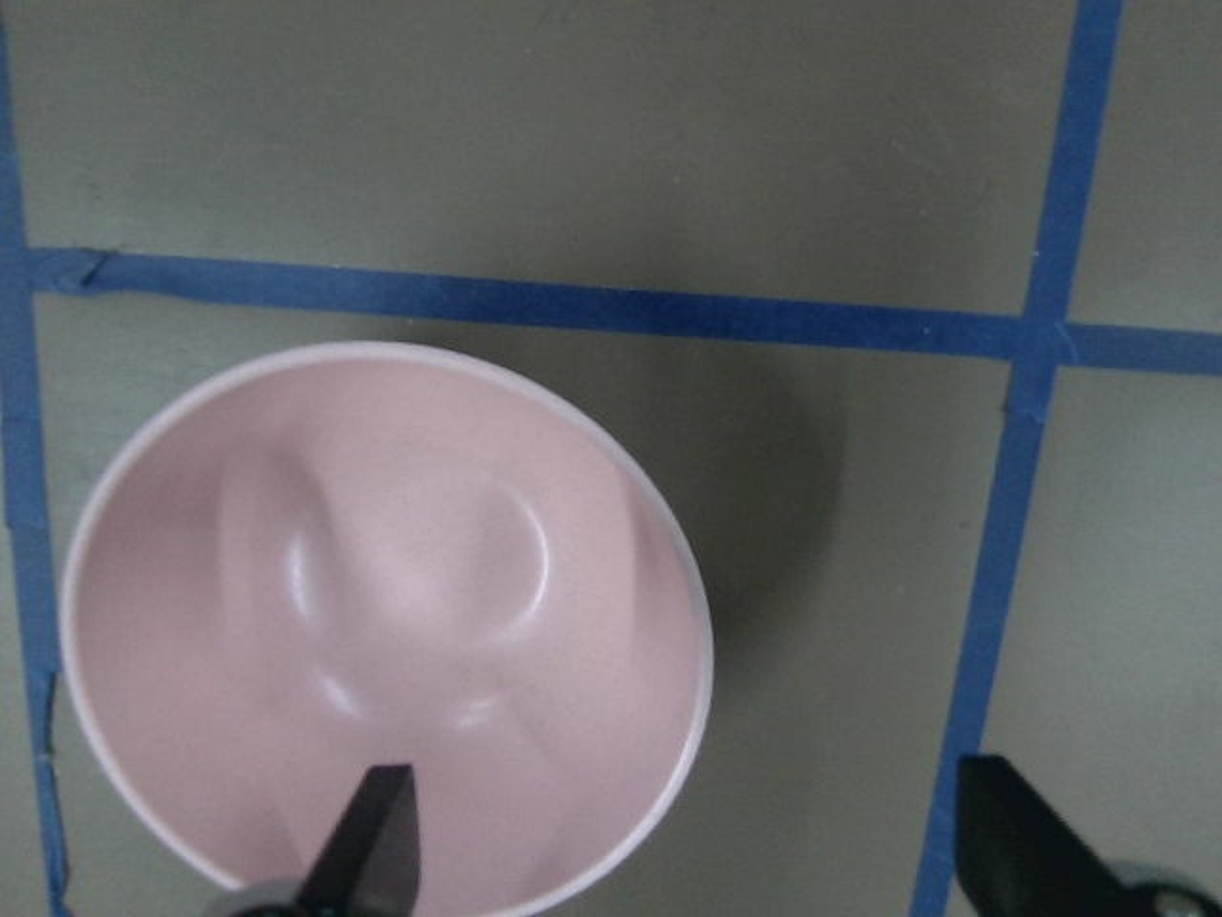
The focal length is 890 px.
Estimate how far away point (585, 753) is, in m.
0.200
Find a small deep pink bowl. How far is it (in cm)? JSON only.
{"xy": [363, 554], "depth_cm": 21.8}
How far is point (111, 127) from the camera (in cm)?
19.5
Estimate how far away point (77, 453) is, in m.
0.215
